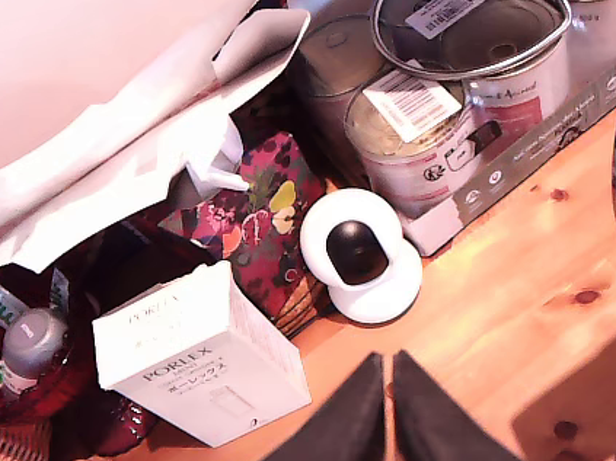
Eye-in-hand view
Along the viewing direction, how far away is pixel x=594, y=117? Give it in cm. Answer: Roughly 62.8 cm from the viewpoint.
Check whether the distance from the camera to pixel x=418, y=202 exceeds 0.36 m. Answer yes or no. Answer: yes
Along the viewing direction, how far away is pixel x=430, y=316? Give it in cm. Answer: Estimated at 59.3 cm.
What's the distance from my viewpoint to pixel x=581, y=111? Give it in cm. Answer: Roughly 61.0 cm from the viewpoint.
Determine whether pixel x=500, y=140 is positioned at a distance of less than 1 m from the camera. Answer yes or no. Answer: yes
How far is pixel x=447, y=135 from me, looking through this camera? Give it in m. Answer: 0.542 m from the camera.
